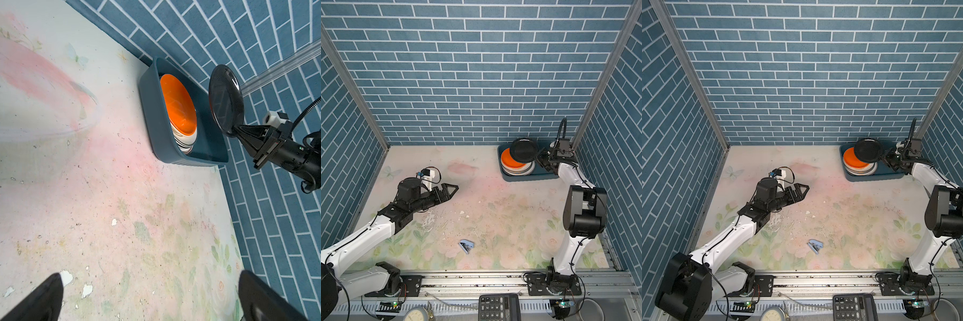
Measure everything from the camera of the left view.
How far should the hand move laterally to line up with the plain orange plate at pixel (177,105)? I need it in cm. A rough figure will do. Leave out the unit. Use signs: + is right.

+7

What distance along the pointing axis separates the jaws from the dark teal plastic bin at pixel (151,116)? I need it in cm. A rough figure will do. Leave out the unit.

36

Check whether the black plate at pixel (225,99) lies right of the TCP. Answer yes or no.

Yes

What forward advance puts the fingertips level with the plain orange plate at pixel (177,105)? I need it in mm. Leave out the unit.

413

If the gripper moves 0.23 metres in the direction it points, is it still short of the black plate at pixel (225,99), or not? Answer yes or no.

Yes

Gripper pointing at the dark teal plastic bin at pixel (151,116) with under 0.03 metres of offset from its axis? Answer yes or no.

Yes

